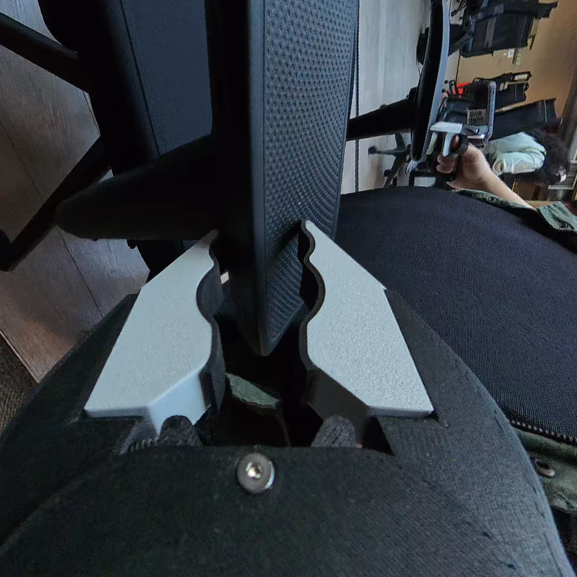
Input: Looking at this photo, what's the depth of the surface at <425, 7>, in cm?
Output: 326.1
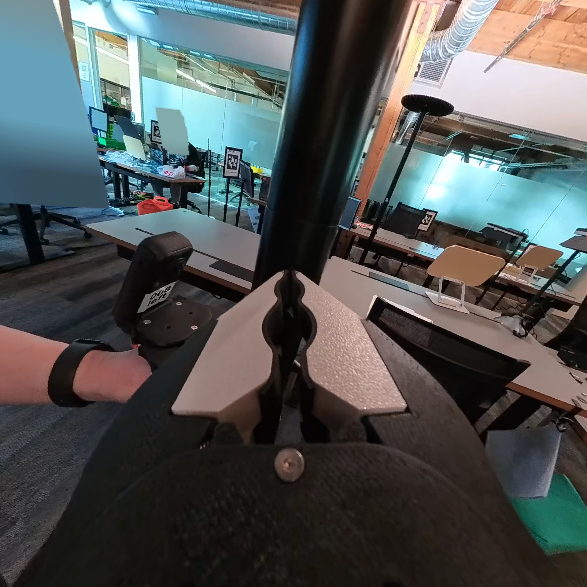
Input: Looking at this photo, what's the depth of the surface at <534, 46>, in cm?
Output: 309.0
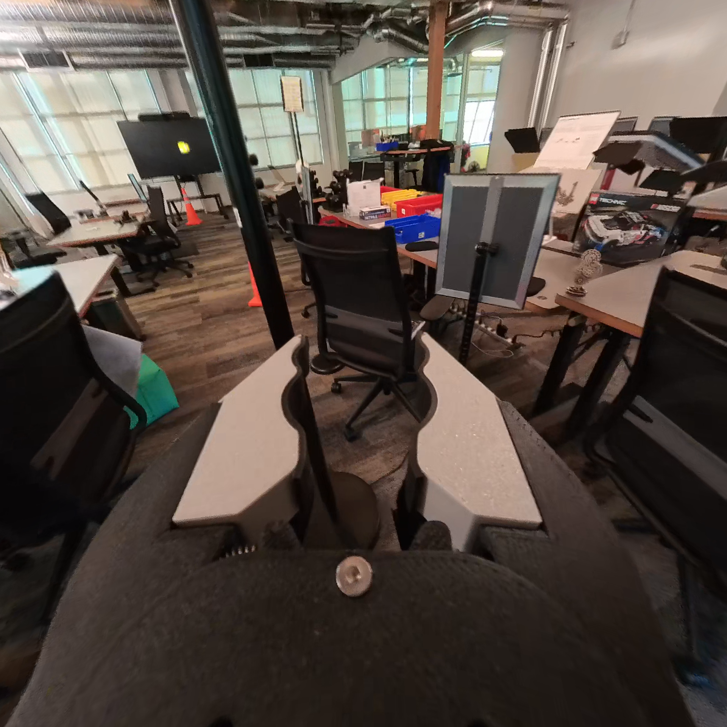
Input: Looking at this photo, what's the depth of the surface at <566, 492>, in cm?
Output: 6.7
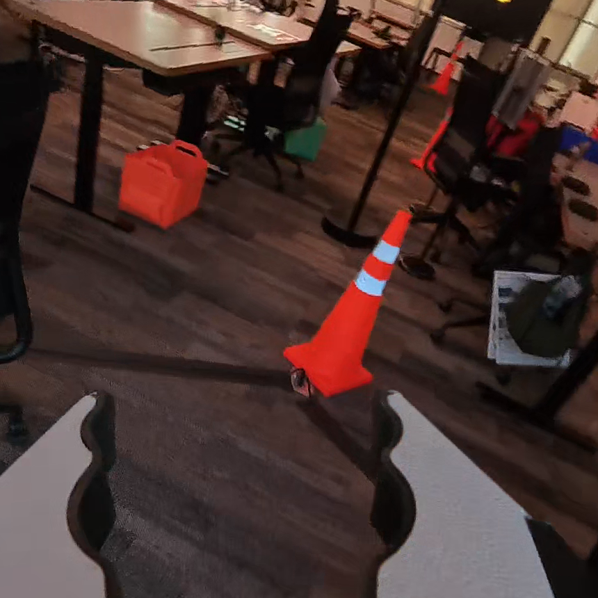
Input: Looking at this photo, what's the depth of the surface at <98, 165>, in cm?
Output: 344.5
